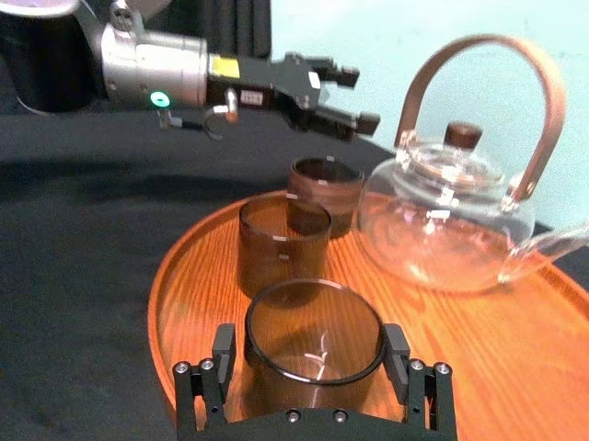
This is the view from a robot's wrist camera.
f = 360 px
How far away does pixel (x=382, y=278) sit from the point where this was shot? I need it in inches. Somewhere near 11.9 in.
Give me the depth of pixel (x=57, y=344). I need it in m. That's 0.218 m.
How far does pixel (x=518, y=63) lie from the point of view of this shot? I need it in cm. 43.9 cm from the camera.
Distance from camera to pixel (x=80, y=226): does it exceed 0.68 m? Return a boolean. false
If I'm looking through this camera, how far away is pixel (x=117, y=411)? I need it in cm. Looks like 18.6 cm.
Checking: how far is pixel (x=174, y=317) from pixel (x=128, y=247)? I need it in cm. I get 10.3 cm.
